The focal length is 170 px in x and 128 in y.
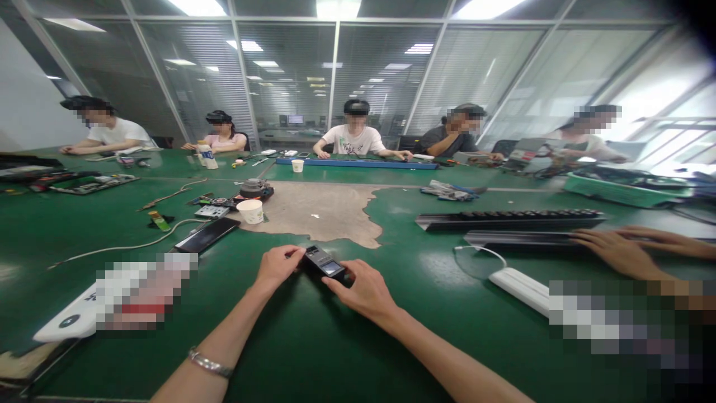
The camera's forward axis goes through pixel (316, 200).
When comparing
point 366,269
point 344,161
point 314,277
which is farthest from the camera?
point 344,161

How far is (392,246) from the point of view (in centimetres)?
48.5

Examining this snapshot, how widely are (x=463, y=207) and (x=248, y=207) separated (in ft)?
2.78

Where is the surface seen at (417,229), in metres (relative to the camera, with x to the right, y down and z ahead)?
(0.328, 0.124, 0.563)

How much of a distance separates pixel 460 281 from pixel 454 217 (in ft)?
0.91

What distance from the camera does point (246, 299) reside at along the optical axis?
0.27 meters

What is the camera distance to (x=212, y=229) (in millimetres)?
525

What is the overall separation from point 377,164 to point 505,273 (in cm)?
99.6

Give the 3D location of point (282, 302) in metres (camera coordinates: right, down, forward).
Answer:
(-0.064, 0.257, 0.333)

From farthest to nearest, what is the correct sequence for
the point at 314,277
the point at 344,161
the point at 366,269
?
the point at 344,161
the point at 314,277
the point at 366,269

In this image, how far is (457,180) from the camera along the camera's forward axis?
1.23m

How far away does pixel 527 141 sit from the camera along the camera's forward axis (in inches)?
49.16

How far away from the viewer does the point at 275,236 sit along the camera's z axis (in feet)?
1.65

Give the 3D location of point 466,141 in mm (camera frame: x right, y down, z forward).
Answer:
(1483, -773, 1703)

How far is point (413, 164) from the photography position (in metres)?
1.22

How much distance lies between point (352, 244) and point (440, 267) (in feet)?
0.73

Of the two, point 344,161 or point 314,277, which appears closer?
point 314,277

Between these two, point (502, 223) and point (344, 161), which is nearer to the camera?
point (502, 223)

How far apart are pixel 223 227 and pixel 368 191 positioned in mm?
650

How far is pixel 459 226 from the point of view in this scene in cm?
55.2

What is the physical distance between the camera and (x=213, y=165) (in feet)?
3.67

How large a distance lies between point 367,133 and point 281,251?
1.70m
